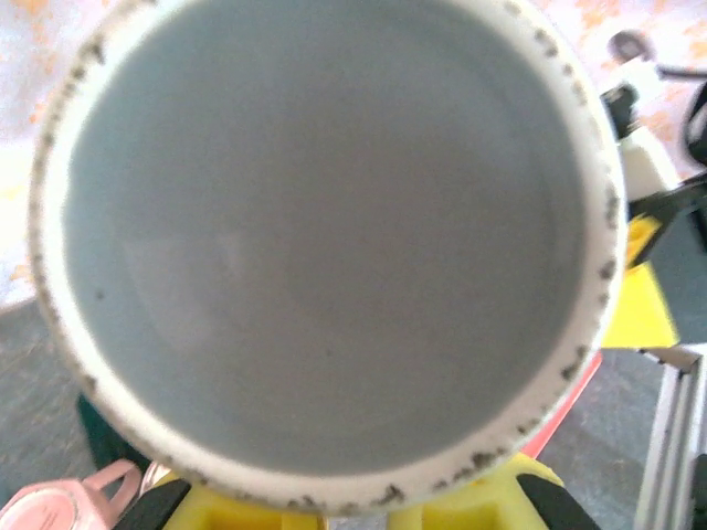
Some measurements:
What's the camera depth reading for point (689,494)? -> 19.8 inches
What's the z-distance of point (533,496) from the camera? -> 2.6 inches
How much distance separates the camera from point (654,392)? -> 24.3 inches
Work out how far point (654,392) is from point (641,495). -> 7.2 inches
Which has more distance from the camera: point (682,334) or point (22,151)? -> point (22,151)
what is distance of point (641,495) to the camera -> 19.4 inches
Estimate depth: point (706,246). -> 6.9 inches
